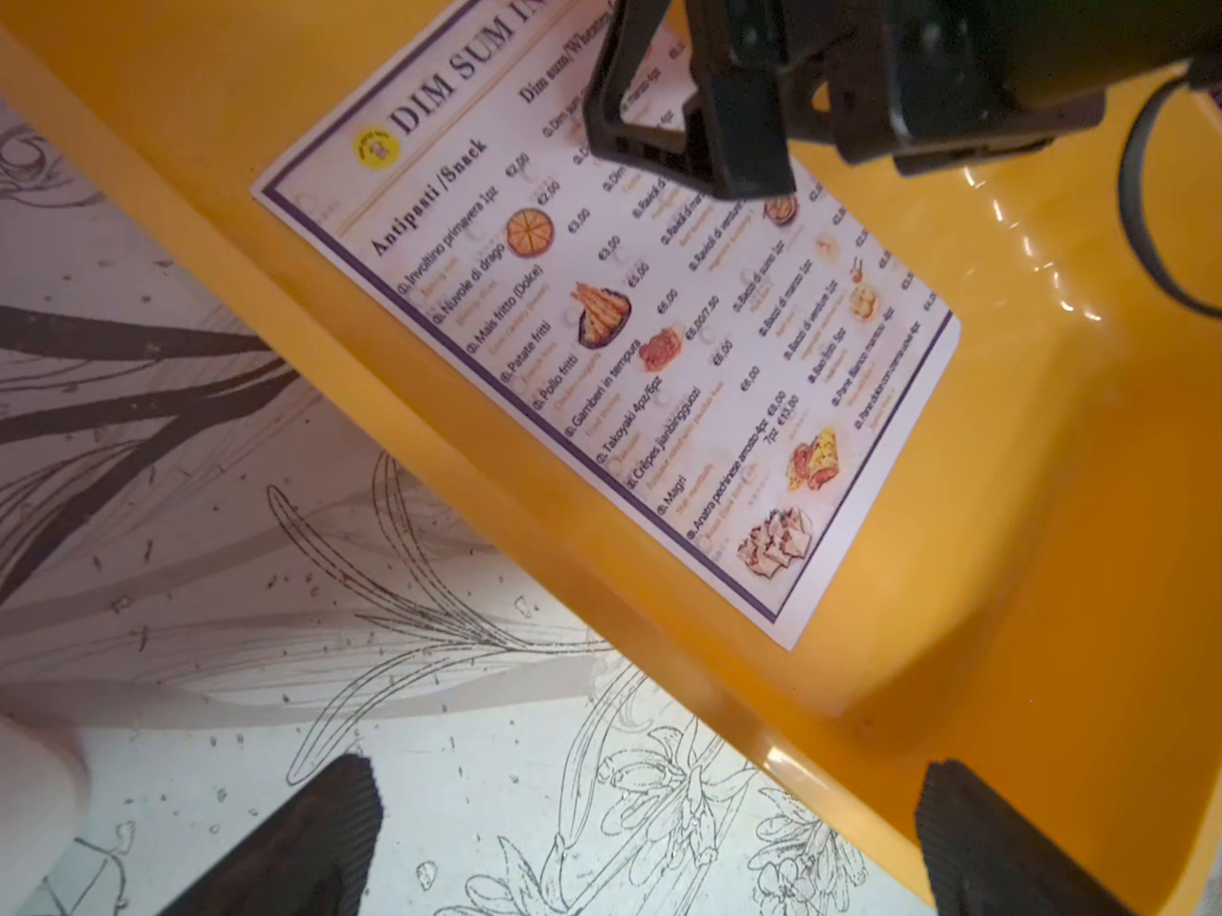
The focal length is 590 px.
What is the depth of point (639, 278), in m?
0.198
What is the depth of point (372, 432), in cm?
10.6
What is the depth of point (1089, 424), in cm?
24.9
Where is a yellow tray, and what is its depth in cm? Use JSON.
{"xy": [1042, 634], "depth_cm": 21.2}
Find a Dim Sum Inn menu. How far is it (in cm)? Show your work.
Location: (713, 348)
Opposite edges: (402, 52), (888, 471)
Size in pixels = √((888 − 402)² + (471 − 52)²) = 642 px
Physical size ≈ 20.8 cm
Depth = focal length × physical size / size in pixels = 590 × 20.8 / 642 = 19.1 cm
